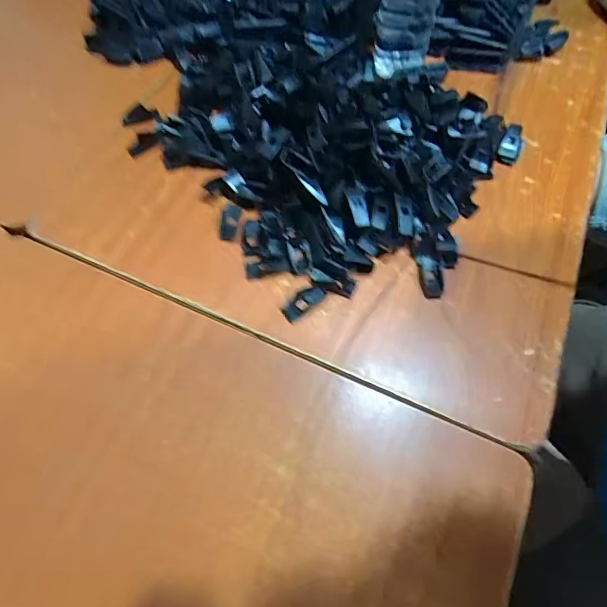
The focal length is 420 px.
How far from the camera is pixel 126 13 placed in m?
0.543

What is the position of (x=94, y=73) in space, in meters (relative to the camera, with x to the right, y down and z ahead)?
(-0.272, -0.300, 0.545)

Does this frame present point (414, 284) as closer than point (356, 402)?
No

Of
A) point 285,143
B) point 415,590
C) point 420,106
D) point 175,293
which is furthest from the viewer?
point 420,106

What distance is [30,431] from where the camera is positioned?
1.080 ft

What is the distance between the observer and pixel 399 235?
1.276 feet

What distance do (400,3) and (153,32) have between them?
1.009ft

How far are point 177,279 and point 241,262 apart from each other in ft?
0.198

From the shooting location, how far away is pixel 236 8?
0.512 metres

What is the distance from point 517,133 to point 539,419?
307 millimetres

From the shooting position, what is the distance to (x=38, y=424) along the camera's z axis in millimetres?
331

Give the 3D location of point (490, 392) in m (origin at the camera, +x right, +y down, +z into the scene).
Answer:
(0.150, 0.071, 0.334)

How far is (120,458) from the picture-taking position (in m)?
0.321

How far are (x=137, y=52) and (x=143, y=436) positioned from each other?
0.480m

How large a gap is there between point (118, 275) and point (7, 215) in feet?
0.479

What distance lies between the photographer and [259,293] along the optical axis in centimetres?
37.8

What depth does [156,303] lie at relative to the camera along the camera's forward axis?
371 millimetres

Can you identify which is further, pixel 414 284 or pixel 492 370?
pixel 414 284

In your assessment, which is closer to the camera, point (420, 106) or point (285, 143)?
point (285, 143)

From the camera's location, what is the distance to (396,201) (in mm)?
402

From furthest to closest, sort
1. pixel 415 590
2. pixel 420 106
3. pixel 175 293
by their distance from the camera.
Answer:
pixel 420 106
pixel 175 293
pixel 415 590

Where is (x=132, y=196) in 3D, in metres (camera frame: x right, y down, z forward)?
(-0.176, -0.110, 0.432)

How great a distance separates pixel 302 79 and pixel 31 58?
0.377 meters
